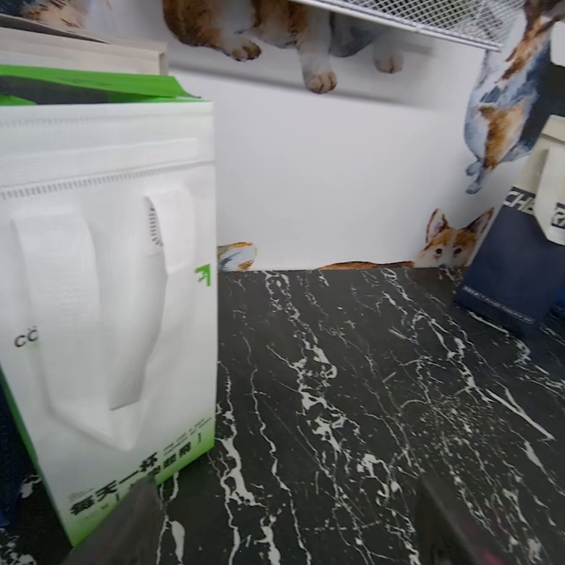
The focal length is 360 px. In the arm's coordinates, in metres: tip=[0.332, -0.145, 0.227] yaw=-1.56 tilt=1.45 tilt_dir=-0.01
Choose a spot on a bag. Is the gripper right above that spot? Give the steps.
Bag: pixel (87, 289)
Where the gripper would land: below the image
Error right in the image ≈ -0.092 m
Error up in the image ≈ 0.086 m
Image right, in the arm's axes = (cos(yaw), sin(yaw)) = (cos(-1.56), sin(-1.56)) = (0.011, -1.000)
Image up, in the arm's axes = (-sin(yaw), cos(yaw)) = (1.000, 0.011)
Move = error right * image right + error up * image up = -0.092 * (0.011, -1.000) + 0.086 * (1.000, 0.011) = (0.085, 0.093) m
Target = tip + move = (0.332, -0.145) + (0.085, 0.093) = (0.417, -0.052) m
Length of the move = sqrt(0.085^2 + 0.093^2) = 0.126 m
Lined up (within 0.02 m)? 0.126 >= 0.02, so no
